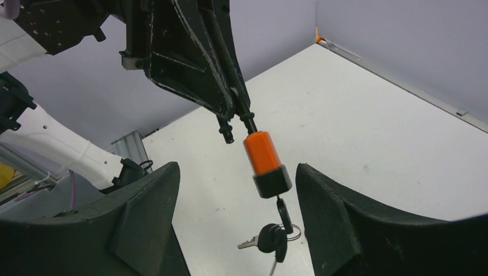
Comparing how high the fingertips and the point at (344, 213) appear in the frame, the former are higher.
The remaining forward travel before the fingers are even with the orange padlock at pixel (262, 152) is 0.013 m.
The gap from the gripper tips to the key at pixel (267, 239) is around 0.082 m.
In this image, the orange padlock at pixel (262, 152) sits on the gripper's right.
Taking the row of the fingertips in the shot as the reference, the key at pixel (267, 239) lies below it.
